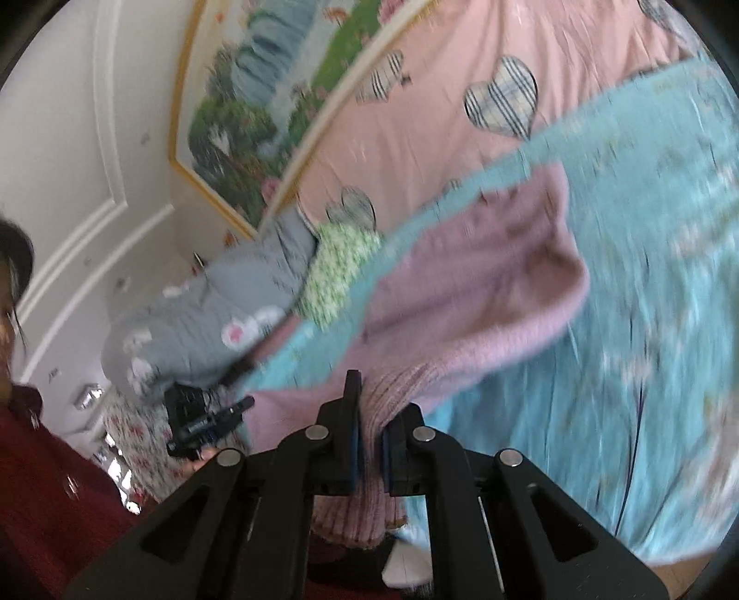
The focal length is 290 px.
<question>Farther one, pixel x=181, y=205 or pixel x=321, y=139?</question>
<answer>Pixel x=181, y=205.</answer>
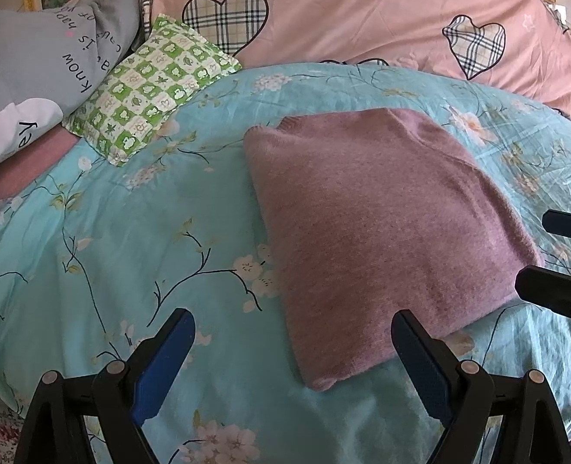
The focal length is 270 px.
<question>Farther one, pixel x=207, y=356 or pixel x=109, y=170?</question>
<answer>Pixel x=109, y=170.</answer>
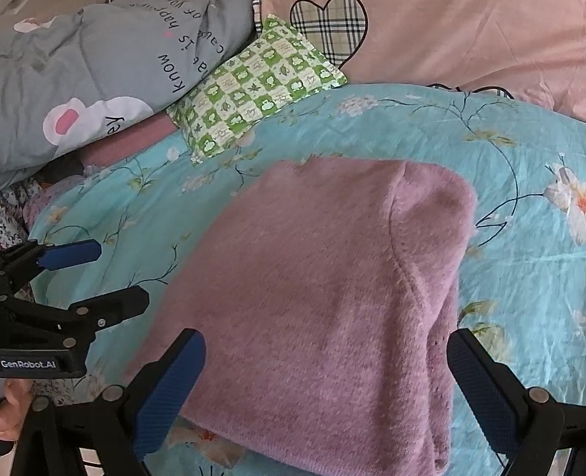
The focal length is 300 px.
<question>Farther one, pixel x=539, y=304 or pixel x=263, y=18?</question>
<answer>Pixel x=263, y=18.</answer>
